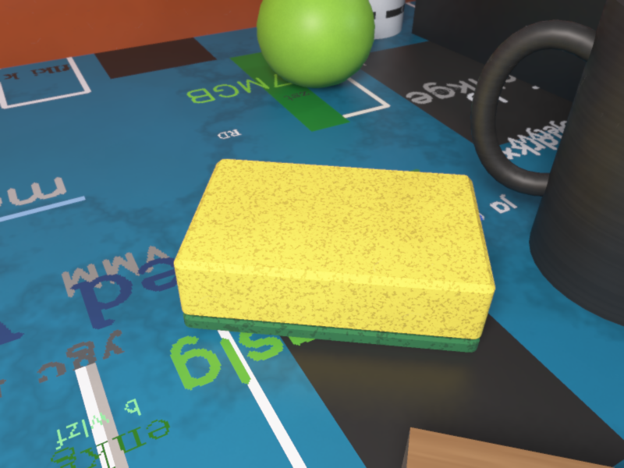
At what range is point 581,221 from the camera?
0.205 meters

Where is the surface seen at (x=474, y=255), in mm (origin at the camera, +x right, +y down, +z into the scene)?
(55, 7, 192)

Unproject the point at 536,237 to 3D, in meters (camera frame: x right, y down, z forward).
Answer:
(0.093, 0.001, 0.236)

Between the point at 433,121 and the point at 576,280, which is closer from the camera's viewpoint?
the point at 576,280

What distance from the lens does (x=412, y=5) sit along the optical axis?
50.7cm

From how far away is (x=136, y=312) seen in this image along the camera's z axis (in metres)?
0.212

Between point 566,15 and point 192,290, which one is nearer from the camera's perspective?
point 192,290

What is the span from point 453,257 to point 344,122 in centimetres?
16.1

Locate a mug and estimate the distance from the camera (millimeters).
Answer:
(582, 164), 199 millimeters

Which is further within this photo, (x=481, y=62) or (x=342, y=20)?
(x=481, y=62)

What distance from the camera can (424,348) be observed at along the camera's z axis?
0.199 m

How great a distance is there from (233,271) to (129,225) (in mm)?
88

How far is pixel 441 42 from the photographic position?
42.6 centimetres

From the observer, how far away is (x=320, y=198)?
0.709 ft

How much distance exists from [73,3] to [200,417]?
15.09 inches

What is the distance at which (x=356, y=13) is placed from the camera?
32.7 centimetres

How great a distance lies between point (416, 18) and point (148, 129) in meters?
0.235

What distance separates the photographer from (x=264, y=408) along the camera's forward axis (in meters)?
0.180
